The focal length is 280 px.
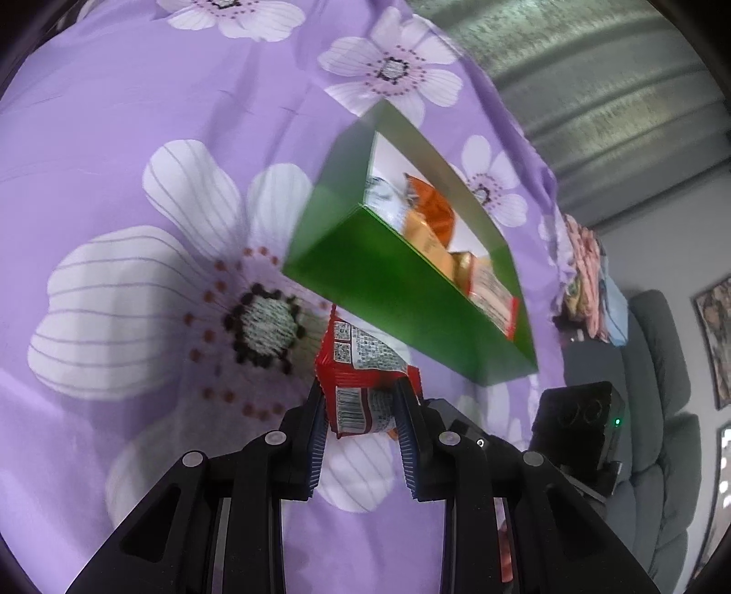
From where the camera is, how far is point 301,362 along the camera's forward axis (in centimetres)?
15.3

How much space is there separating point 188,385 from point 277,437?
0.177ft

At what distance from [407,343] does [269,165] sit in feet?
0.573

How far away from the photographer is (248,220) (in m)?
0.152

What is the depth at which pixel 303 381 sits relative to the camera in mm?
149

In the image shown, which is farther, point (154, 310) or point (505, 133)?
point (505, 133)

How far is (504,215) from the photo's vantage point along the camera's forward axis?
1.726 feet

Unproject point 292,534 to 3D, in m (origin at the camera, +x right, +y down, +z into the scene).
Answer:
(-0.035, 0.110, 0.105)

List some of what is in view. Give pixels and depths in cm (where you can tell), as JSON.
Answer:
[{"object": "red snack packet", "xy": [357, 361], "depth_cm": 12.7}, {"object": "open green box", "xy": [401, 311], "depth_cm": 18.2}, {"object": "purple floral cloth", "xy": [137, 138]}, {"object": "grey sofa", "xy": [657, 365]}]

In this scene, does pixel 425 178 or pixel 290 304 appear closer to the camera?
pixel 290 304

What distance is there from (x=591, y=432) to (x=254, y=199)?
28.1 centimetres

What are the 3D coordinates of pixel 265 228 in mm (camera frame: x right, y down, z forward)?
(-60, -52, 162)

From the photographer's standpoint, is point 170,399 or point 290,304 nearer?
point 170,399

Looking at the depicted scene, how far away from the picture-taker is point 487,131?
41.0cm

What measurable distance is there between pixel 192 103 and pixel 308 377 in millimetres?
207

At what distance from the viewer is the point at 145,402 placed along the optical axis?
8.6cm

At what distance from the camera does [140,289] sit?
9.5 cm

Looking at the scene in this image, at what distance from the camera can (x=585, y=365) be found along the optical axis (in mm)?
695
